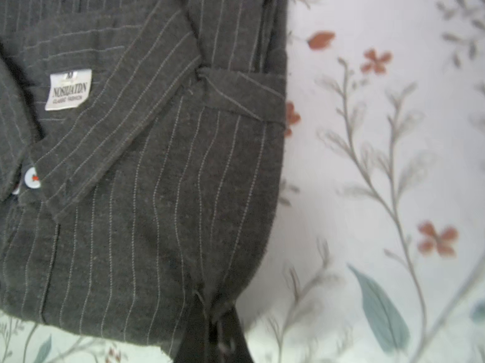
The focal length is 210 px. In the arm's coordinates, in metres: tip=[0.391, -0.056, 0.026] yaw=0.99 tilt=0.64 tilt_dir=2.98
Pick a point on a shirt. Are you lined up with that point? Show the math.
Shirt: at (143, 222)
Spot straight below the gripper: (222, 288)
Offset right in the picture ≈ -0.040 m
Offset up in the picture ≈ 0.031 m
Picture right, in the arm's axes = (cos(yaw), sin(yaw)) = (cos(0.99), sin(0.99)) = (0.549, 0.836)
Picture up, in the arm's axes = (-sin(yaw), cos(yaw)) = (-0.836, 0.549)
Move = offset right × picture right + offset up × picture up = -0.040 × (0.549, 0.836) + 0.031 × (-0.836, 0.549) = (-0.048, -0.016) m
Target = tip + move = (0.391, -0.056) + (-0.048, -0.016) = (0.343, -0.072) m
Distance to move = √((-0.048)² + (-0.016)²) = 0.051 m
Lined up (within 0.02 m)? 0.051 ≥ 0.02, so no
